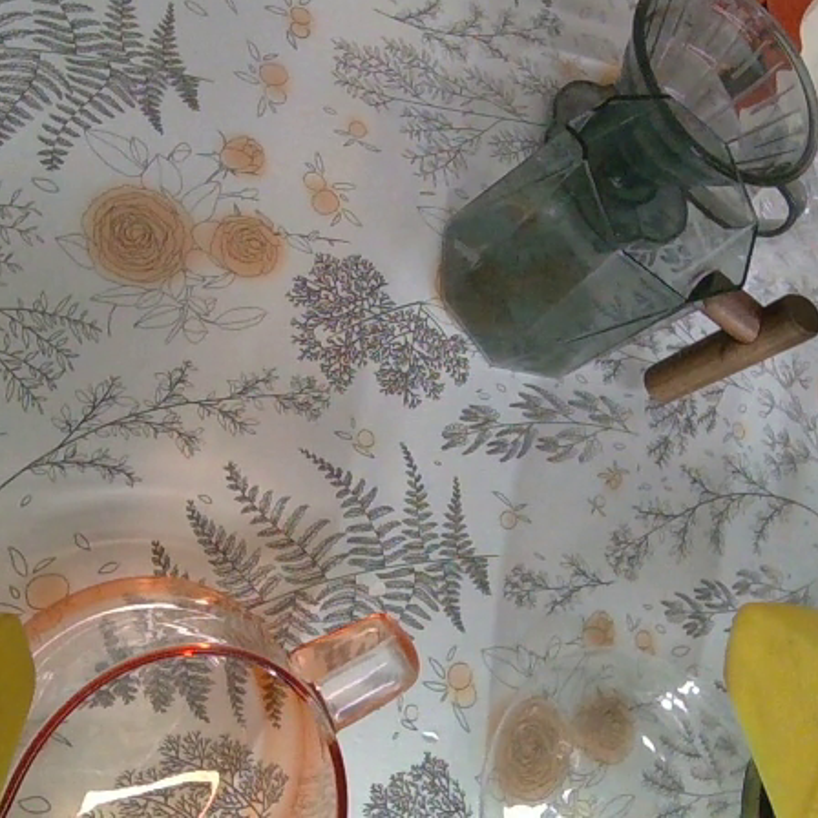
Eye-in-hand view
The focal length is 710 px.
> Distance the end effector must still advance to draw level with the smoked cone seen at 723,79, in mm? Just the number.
306
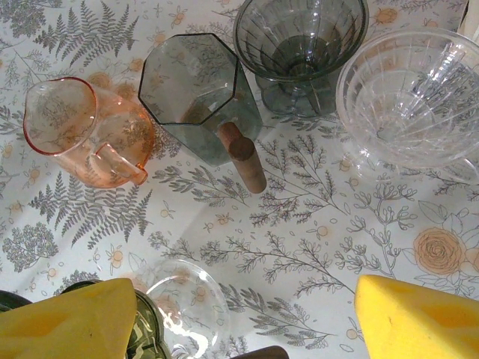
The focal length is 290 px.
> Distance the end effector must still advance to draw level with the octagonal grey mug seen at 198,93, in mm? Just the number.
249
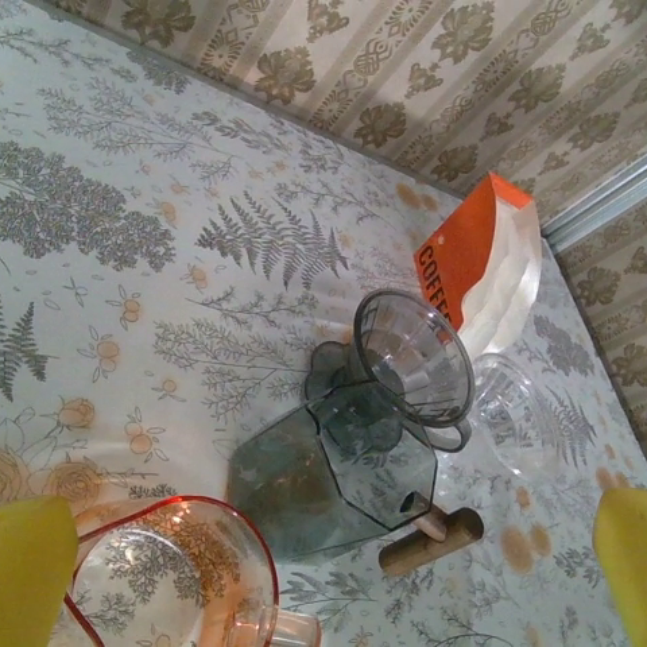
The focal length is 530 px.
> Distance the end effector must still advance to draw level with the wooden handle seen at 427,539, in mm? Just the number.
156
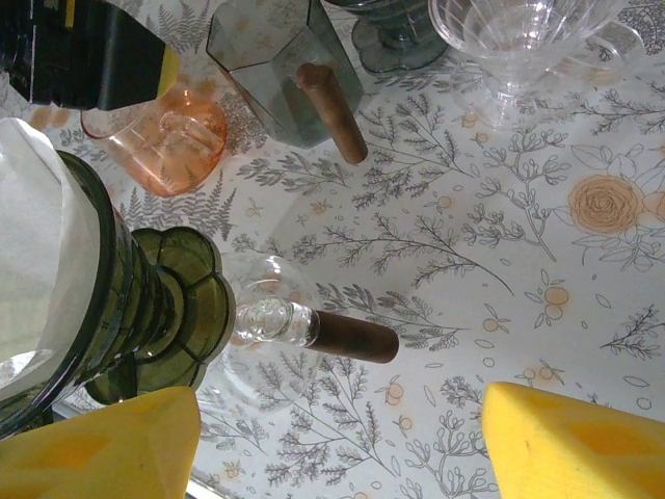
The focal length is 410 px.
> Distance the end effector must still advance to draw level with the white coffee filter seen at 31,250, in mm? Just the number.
85
